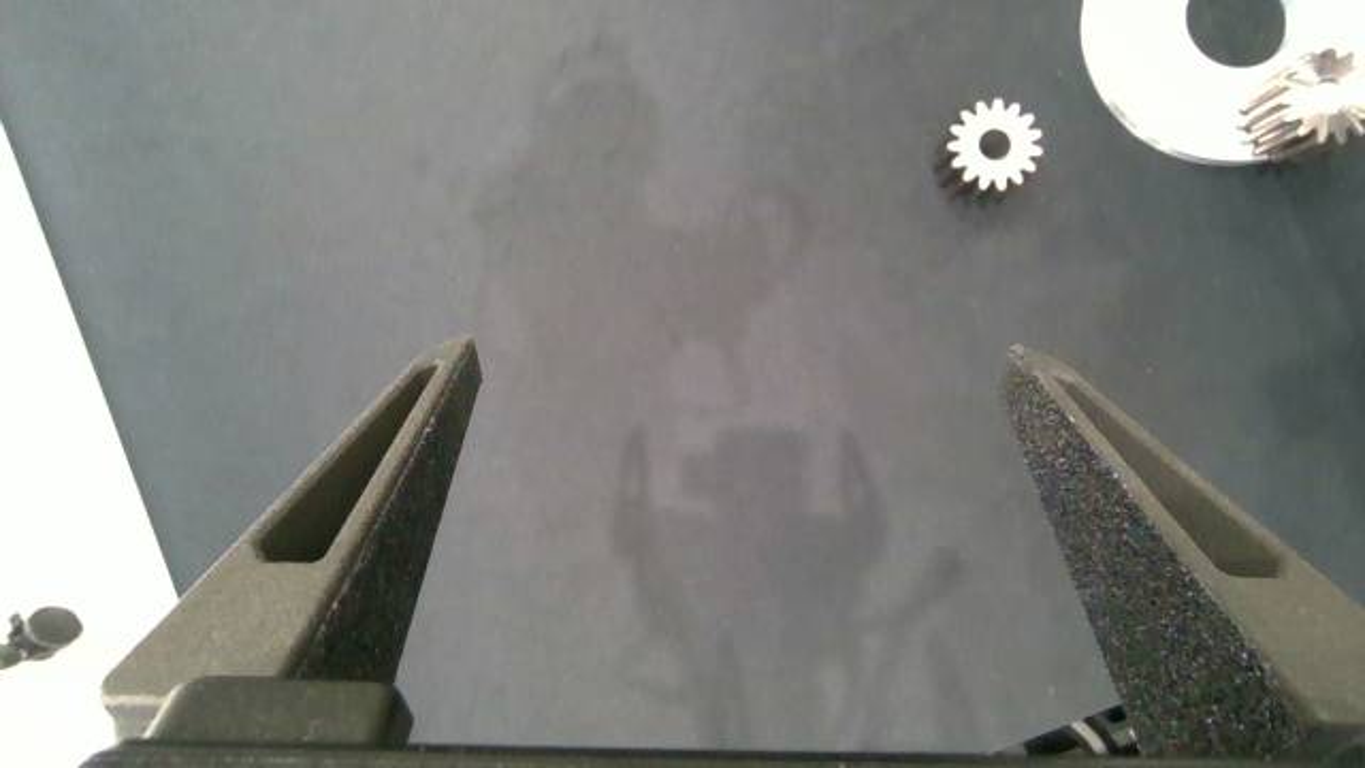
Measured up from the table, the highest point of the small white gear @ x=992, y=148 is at 2.6cm.
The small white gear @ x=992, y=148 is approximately 4.3cm in width.
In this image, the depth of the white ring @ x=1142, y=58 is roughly 33.4cm.
